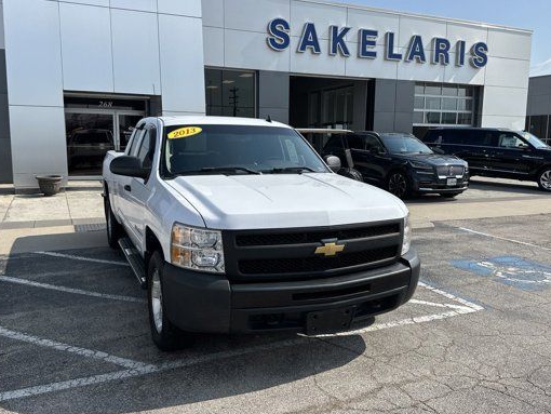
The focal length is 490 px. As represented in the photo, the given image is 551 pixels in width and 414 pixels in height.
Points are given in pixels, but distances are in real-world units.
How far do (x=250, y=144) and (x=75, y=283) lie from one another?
274cm

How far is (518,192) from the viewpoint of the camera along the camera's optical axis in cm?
1539

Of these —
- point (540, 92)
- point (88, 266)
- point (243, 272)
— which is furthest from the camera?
point (540, 92)

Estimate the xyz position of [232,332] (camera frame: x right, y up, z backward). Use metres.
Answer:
(-0.29, -0.85, -3.34)

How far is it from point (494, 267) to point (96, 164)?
45.0ft

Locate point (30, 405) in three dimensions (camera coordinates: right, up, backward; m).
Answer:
(-1.59, -1.29, -3.20)

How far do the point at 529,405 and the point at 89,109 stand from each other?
15.4m

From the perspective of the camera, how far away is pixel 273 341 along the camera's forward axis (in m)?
4.21

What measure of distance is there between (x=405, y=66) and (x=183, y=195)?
18.7 metres

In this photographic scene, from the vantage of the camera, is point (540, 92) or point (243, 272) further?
point (540, 92)

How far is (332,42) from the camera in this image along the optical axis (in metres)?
18.9

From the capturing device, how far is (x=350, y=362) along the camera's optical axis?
385 cm

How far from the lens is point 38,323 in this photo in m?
4.59

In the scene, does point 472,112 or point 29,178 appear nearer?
point 29,178

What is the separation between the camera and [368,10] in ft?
63.4

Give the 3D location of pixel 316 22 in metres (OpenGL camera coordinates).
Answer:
(1.53, 6.99, -18.53)

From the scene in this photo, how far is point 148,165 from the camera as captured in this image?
15.5 ft

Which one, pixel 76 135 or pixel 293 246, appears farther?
pixel 76 135

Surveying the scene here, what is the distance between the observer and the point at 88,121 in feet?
52.5

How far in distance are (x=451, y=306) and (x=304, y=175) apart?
2.15 meters

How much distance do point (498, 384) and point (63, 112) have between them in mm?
13616

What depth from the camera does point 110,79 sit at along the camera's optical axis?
14524 mm

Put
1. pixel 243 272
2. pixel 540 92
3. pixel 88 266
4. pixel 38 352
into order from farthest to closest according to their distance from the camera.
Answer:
pixel 540 92 → pixel 88 266 → pixel 38 352 → pixel 243 272
